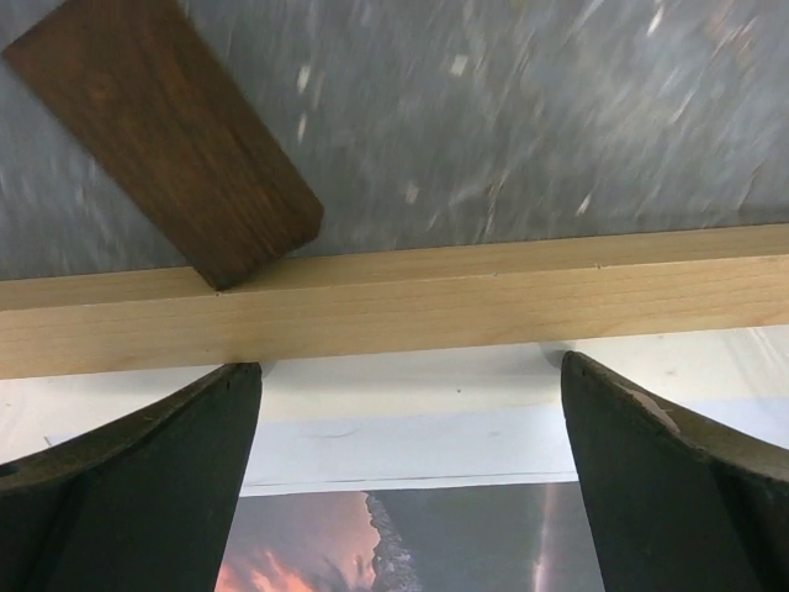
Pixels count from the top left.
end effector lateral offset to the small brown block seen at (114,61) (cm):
5.3 to the left
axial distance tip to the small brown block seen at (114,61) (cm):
1.4
